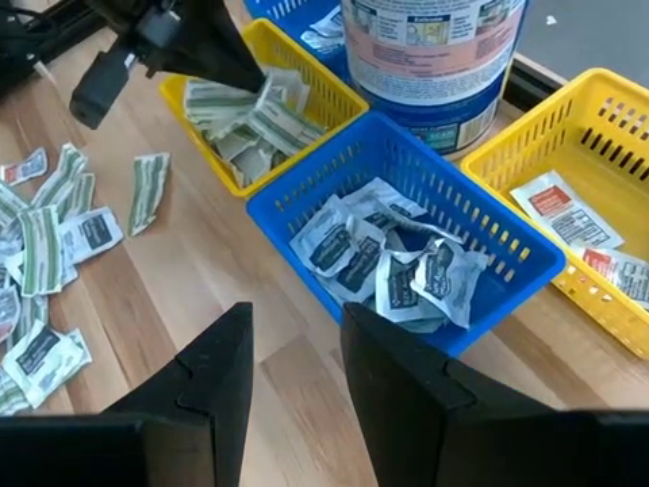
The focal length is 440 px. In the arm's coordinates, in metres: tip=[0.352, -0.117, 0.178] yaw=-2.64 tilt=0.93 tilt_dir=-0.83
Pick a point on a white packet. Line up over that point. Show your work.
White packet: pixel (545, 196)
Going straight down, the gripper lands at: (370, 424)
Gap right in the image: about 0.133 m
Gap up in the image: about 0.136 m
Image right, in the arm's axes = (cos(yaw), sin(yaw)) = (cos(-2.64), sin(-2.64)) = (-0.877, -0.481)
Image up, in the arm's axes = (-sin(yaw), cos(yaw)) = (0.481, -0.877)
Move = gap right * image right + gap up * image up = 0.133 * (-0.877, -0.481) + 0.136 * (0.481, -0.877) = (-0.051, -0.183) m
New position = tip + move = (0.352, -0.117) + (-0.051, -0.183) = (0.301, -0.300) m
Distance to move = sqrt((-0.051)^2 + (-0.183)^2) = 0.190 m
Lined up to begin with (within 0.02 m)? 0.190 >= 0.02, so no
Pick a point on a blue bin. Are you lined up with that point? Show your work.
Blue bin: pixel (375, 149)
Going straight down, the gripper lands at: (370, 424)
Gap right in the image: about 0.029 m
Gap up in the image: about 0.177 m
Image right, in the arm's axes = (cos(yaw), sin(yaw)) = (cos(-2.64), sin(-2.64)) = (-0.877, -0.481)
Image up, in the arm's axes = (-sin(yaw), cos(yaw)) = (0.481, -0.877)
Move = gap right * image right + gap up * image up = 0.029 * (-0.877, -0.481) + 0.177 * (0.481, -0.877) = (0.060, -0.169) m
New position = tip + move = (0.352, -0.117) + (0.060, -0.169) = (0.412, -0.286) m
Distance to move = sqrt(0.060^2 + (-0.169)^2) = 0.179 m
Lined up (within 0.02 m)? 0.179 >= 0.02, so no
